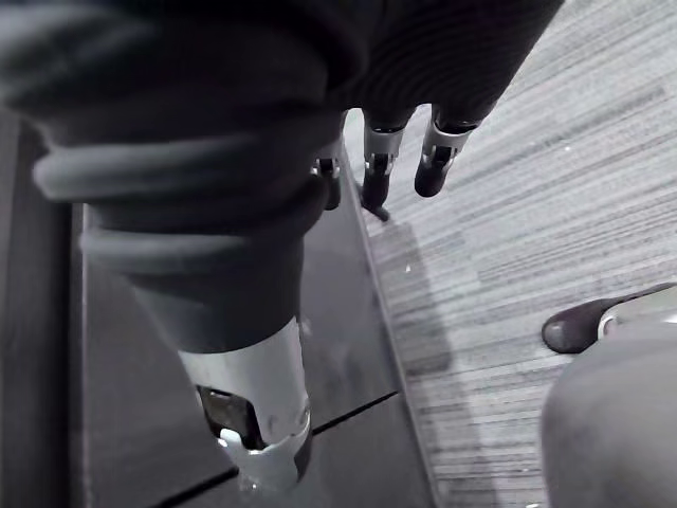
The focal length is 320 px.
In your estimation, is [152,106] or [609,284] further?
[609,284]

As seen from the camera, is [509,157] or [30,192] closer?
[30,192]

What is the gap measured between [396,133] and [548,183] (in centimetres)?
56.6

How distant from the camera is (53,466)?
120 mm

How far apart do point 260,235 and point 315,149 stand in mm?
18

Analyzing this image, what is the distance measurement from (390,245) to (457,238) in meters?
0.141

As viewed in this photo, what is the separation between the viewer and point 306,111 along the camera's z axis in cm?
4.9

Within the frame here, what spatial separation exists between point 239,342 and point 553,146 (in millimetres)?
687

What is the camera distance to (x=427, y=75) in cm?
6.5

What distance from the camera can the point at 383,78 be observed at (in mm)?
64

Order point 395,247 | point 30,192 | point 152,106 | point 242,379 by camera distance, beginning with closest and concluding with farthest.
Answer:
point 152,106
point 242,379
point 30,192
point 395,247

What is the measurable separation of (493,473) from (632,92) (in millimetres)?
680

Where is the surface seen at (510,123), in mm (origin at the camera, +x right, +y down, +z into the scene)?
(341, -271, 607)

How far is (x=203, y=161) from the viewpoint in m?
0.044

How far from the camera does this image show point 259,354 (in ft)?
0.211

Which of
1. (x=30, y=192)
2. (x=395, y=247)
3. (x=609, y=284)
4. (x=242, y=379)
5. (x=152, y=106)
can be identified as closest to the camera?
(x=152, y=106)

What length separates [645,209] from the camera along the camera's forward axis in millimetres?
486

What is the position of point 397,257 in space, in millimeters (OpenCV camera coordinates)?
(147, -19, 704)

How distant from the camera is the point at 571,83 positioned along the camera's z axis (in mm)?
560

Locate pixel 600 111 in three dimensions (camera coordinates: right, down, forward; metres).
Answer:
(0.453, -0.260, 0.533)

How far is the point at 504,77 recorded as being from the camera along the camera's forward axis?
74 mm

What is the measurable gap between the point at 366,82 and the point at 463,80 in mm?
22
